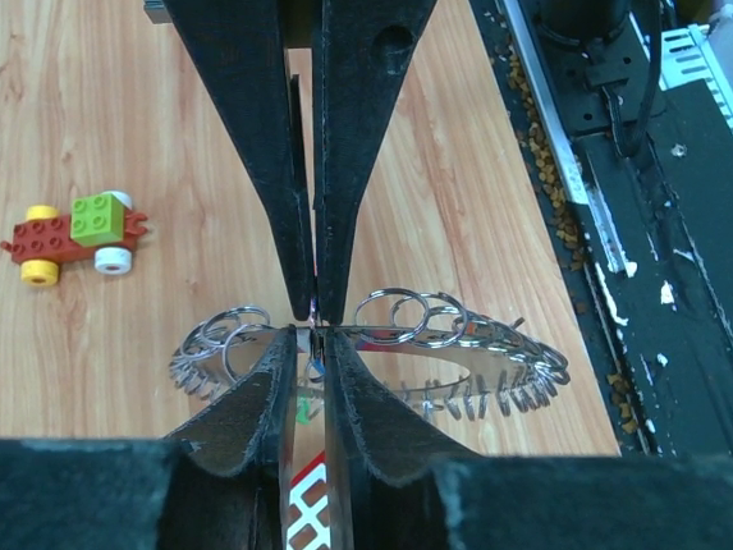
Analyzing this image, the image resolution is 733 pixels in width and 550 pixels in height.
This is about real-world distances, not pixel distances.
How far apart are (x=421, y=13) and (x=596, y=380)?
32.4 centimetres

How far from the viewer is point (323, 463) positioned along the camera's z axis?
334 mm

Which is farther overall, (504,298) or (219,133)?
(219,133)

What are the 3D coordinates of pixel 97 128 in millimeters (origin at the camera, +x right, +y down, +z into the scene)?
(-240, -131, 472)

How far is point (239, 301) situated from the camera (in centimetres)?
40.7

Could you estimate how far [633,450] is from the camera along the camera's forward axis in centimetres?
35.8

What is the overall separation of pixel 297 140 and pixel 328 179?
11 millimetres

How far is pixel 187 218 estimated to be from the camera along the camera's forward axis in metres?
0.434

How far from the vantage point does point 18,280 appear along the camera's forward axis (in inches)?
16.95

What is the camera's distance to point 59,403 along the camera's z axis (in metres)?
0.394

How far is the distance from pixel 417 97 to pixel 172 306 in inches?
10.02

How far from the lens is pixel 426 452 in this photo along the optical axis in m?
0.075

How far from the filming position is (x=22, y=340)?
1.356ft

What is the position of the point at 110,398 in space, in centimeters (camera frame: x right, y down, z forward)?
(-18.9, 9.1, 39.2)

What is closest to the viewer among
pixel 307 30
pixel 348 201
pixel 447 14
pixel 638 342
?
pixel 307 30

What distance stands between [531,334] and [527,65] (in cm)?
21.7

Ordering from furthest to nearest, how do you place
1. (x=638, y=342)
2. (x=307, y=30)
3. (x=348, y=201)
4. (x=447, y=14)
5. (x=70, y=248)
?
(x=447, y=14), (x=70, y=248), (x=638, y=342), (x=348, y=201), (x=307, y=30)

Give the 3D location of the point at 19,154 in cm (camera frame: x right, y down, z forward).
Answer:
(-31.5, -11.0, 47.3)

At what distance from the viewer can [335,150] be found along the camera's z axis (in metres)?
0.117

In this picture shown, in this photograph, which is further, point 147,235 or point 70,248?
point 147,235

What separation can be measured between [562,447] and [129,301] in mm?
323

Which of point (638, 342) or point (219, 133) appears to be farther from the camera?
point (219, 133)

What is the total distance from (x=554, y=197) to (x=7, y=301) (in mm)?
440
